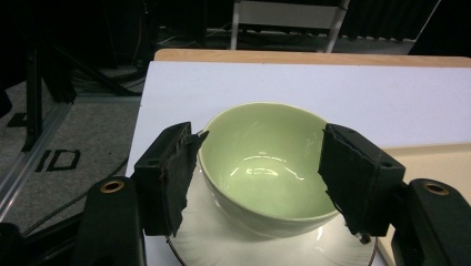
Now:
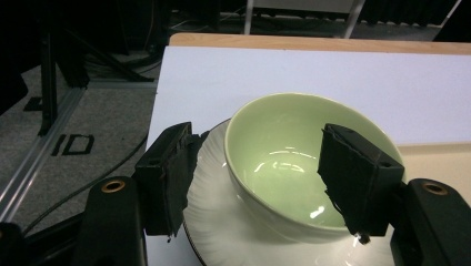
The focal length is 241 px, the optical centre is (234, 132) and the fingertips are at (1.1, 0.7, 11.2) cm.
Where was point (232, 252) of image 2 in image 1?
[208, 249]
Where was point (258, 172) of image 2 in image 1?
[233, 176]
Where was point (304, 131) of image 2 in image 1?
[276, 137]
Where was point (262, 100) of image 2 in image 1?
[236, 108]
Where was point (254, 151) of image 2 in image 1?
[229, 157]
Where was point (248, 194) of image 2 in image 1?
[223, 197]
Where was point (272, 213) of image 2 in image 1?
[248, 212]
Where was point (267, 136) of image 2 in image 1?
[240, 143]
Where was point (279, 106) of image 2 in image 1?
[251, 115]
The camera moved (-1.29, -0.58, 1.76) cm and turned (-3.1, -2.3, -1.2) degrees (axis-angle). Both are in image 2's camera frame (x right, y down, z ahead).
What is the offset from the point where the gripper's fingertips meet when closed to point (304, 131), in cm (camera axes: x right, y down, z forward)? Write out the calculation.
Same point in image 1: (276, 137)
Lens distortion: small
With the camera's turn undone = (276, 137) rotated by (3.1, 2.3, 1.2) degrees = (286, 125)
Shift in x = 286 - 304 = -18 px
Pixels from centre = 286 - 234 = 52 px
Depth = (focal length · move right - pixels from centre · move ahead) / shift = (241 · (-1.29) - 52 · 1.76) / (-18) = (-310.89 - 91.52) / (-18) = -402.41 / (-18) = 22.4 cm
Right of the camera = (x - centre x) · depth / focal length = (304 - 234) · 22.4 / 241 = 6.5 cm
Down from the camera = (y - centre y) · depth / focal length = (131 - 132) · 22.4 / 241 = -0.1 cm
Offset = (right, down, depth) - fingertips = (6.5, -0.1, 22.4) - (1.1, 0.7, 11.2) = (5.4, -0.8, 11.2) cm
Between the fingers? no
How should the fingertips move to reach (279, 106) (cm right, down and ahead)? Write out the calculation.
Same point in image 1: (251, 115)
Lens distortion: small
With the camera's turn undone = (251, 115) rotated by (3.1, 2.3, 1.2) degrees = (261, 102)
Shift in x = 261 - 279 = -18 px
Pixels from centre = 261 - 234 = 27 px
Depth = (focal length · move right - pixels from centre · move ahead) / shift = (241 · (-1.29) - 27 · 1.76) / (-18) = (-310.89 - 47.52) / (-18) = -358.41 / (-18) = 19.9 cm
Right of the camera = (x - centre x) · depth / focal length = (279 - 234) · 19.9 / 241 = 3.7 cm
Down from the camera = (y - centre y) · depth / focal length = (106 - 132) · 19.9 / 241 = -2.1 cm
Offset = (right, down, depth) - fingertips = (3.7, -2.1, 19.9) - (1.1, 0.7, 11.2) = (2.6, -2.8, 8.7) cm
Between the fingers? no
